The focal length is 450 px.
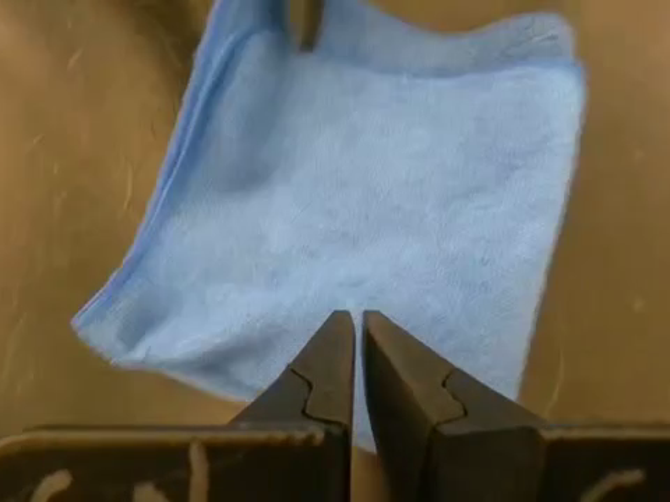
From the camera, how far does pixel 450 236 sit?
0.453ft

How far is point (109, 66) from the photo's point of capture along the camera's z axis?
8.49 inches

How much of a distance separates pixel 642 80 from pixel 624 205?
0.169ft

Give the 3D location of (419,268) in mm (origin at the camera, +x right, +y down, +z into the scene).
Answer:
(25, 5, 136)

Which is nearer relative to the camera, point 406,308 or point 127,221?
point 406,308

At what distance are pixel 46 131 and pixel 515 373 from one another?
0.724 feet

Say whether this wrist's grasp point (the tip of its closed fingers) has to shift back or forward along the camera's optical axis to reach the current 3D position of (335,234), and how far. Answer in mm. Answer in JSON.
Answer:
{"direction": "forward", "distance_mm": 38}

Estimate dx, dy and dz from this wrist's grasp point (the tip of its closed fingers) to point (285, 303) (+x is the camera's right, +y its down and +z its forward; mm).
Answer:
(-21, -4, 32)

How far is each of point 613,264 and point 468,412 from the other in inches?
4.09

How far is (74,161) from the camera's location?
0.195m

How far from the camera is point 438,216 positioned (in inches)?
5.59

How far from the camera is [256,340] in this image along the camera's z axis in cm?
13.9

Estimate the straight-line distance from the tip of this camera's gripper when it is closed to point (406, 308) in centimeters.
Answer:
2.7

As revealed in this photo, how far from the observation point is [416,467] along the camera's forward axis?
0.068 metres

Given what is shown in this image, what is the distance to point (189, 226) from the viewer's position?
0.162 metres

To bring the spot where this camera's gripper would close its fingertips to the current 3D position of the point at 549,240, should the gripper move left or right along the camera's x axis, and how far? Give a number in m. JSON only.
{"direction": "right", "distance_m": 0.057}

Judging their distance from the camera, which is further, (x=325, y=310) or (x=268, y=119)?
(x=268, y=119)

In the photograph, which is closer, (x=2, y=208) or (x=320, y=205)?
(x=320, y=205)

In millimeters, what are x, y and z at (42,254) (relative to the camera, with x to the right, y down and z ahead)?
(-119, 1, 178)

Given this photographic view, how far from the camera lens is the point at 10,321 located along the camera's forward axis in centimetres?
16.9

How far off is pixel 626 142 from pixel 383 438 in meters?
0.132

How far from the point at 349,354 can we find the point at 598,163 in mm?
121

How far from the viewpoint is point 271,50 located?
0.575ft

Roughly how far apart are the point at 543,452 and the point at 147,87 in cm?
21.8

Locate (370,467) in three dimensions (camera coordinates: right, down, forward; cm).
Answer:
(1.0, 5.9, 12.3)
